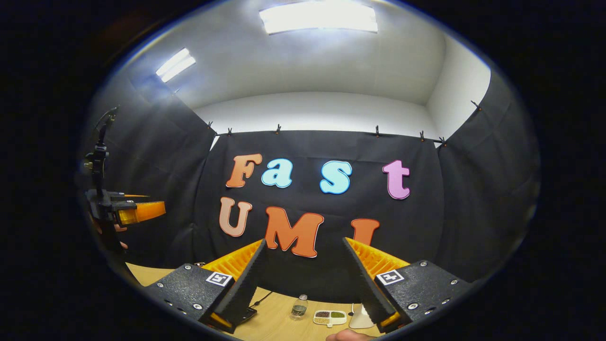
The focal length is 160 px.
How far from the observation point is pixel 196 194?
0.94 metres

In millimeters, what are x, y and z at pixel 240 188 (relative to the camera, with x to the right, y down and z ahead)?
(-374, 22, 937)

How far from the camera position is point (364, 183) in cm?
80.7

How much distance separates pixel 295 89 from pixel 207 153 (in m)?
1.68

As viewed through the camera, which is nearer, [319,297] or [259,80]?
[319,297]

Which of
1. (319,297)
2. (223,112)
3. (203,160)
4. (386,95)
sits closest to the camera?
(319,297)

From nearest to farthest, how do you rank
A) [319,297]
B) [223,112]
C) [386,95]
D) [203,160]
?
[319,297] < [203,160] < [386,95] < [223,112]

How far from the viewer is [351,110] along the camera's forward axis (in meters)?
1.57

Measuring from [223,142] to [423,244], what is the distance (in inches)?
61.16

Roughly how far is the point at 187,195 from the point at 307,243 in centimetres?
89.0

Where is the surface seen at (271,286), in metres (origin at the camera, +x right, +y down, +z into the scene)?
(-0.166, 0.668, 0.715)

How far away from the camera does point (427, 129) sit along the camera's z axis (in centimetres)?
124.0

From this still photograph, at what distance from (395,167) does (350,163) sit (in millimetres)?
281

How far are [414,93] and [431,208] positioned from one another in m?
1.76

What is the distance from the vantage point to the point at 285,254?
77.3 cm

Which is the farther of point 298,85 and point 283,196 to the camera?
point 298,85

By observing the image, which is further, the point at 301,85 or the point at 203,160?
the point at 301,85

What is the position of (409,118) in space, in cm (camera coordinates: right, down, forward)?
(129.4, -89.0, 135.3)

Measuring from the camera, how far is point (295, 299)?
0.64m

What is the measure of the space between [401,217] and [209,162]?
1.30 meters

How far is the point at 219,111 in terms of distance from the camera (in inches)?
81.11

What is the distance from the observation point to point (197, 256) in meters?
0.78

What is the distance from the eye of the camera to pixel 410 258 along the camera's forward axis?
23.10 inches
